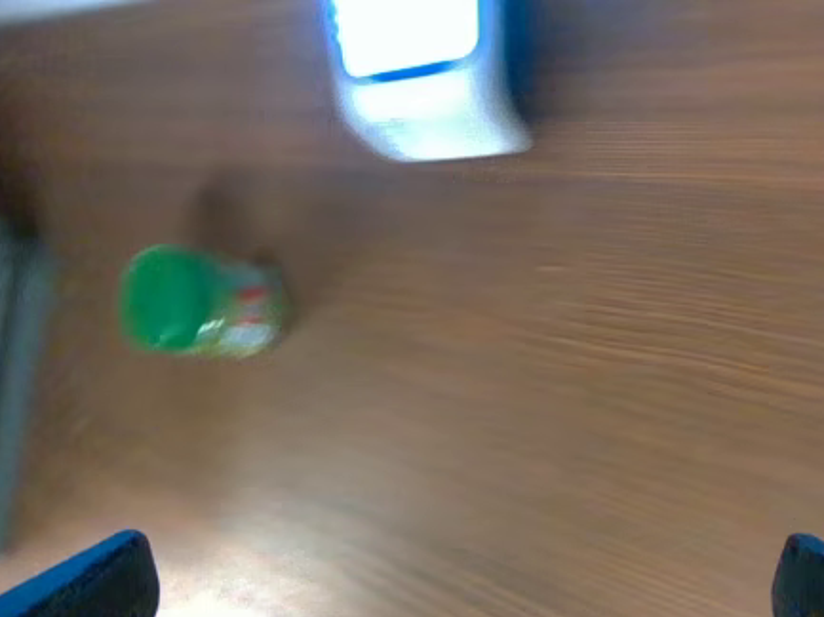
In a y-up frame laid over the photo, is the y component of the offset vector from the green-lidded jar located at 204,305 toward the white barcode scanner located at 419,50 negative or positive?
positive

A tray lid slides in from the camera's right side. Which is hidden first: the white barcode scanner located at 419,50 or the green-lidded jar located at 204,305?
the white barcode scanner

Which direction, left or right from the camera's perspective, does the green-lidded jar located at 204,305 travel if someone pushes it directly away from the white barcode scanner located at 419,50?
left

Tearing strips off a print of this image starting at its top, which of the white barcode scanner located at 419,50 or the green-lidded jar located at 204,305 is torn away first?
the white barcode scanner

